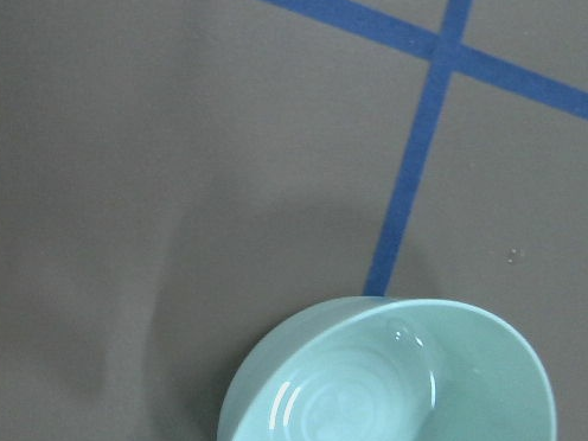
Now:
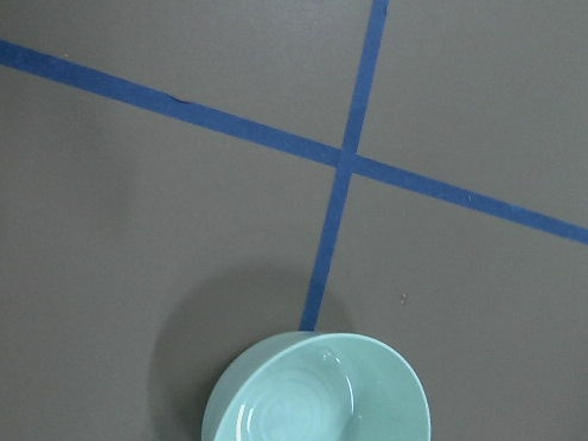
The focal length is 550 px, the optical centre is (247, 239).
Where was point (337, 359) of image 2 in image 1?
[415, 338]
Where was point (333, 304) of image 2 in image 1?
[413, 260]
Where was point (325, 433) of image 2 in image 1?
[392, 436]
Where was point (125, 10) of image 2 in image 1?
out of view
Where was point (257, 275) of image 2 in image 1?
[307, 213]
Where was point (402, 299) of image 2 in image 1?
[511, 258]
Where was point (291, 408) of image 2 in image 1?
[346, 401]
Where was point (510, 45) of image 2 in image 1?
out of view
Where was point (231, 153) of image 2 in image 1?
[275, 29]
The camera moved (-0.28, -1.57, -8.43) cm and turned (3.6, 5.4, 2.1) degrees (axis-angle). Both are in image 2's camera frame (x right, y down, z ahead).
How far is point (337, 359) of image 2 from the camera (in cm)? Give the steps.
Same point in image 1: (415, 338)
Lens distortion: small
Without the rotation = (415, 338) rotated by (-3.6, -5.4, -2.1) degrees = (366, 366)
Shift in x = 366 - 337 = 29 px
Pixels from centre = 366 - 247 = 119 px
Depth = (focal length * move right - pixels from centre * move ahead) / shift = (550 * (-0.28) - 119 * (-8.43)) / 29 = (-154 - (-1003.17)) / 29 = 849.17 / 29 = 29.3 cm
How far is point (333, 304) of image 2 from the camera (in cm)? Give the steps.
Same point in image 1: (413, 260)
Lens distortion: small
Without the rotation = (413, 260) rotated by (-3.6, -5.4, -2.1) degrees = (360, 289)
Shift in x = 360 - 333 = 27 px
Pixels from centre = 360 - 247 = 113 px
Depth = (focal length * move right - pixels from centre * move ahead) / shift = (550 * (-0.28) - 113 * (-8.43)) / 27 = (-154 - (-952.59)) / 27 = 798.59 / 27 = 29.6 cm
